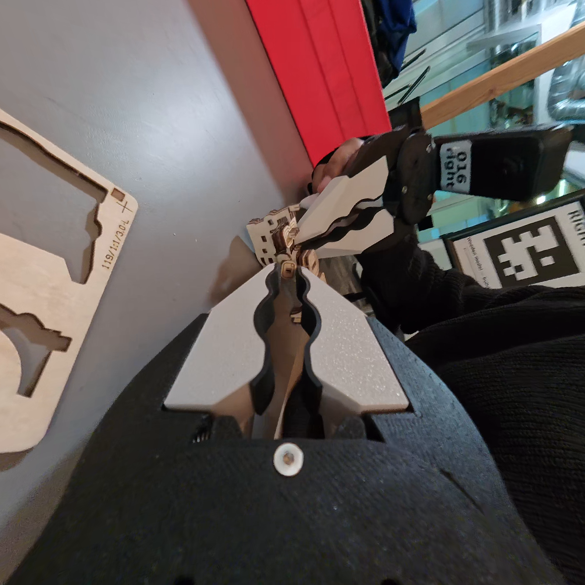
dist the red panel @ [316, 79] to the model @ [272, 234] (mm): 242
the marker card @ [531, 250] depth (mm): 632
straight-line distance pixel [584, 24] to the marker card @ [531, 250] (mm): 2533
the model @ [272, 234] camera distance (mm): 155
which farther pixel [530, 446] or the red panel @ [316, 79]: red panel @ [316, 79]
